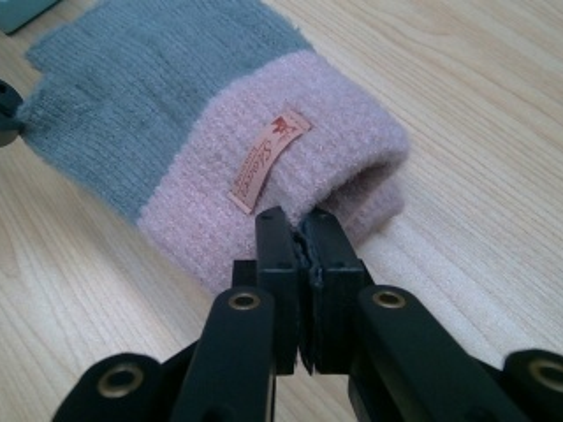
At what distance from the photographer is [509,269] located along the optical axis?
15.8cm

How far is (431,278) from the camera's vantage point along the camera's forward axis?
0.157 meters

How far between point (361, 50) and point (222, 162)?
114 mm

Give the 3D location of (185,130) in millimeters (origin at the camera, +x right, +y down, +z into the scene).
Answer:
(-35, -29, 136)

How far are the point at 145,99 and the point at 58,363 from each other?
0.108 m

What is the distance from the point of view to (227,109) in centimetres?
13.2

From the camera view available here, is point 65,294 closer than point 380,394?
No

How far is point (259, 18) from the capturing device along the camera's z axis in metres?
0.153

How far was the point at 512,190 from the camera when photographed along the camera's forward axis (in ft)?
0.560

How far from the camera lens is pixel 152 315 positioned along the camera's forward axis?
0.497ft

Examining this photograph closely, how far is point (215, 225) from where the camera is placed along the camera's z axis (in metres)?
0.109

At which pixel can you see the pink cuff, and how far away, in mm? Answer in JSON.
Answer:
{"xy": [301, 166], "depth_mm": 107}

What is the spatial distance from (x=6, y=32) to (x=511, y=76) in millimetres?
269

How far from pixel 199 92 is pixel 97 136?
1.67 inches

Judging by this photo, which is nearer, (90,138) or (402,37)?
(90,138)

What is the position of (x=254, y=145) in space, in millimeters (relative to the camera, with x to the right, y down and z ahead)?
(-9, -22, 127)

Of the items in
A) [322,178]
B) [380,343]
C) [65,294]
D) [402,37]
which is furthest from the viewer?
[402,37]

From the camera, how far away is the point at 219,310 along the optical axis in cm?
6.5
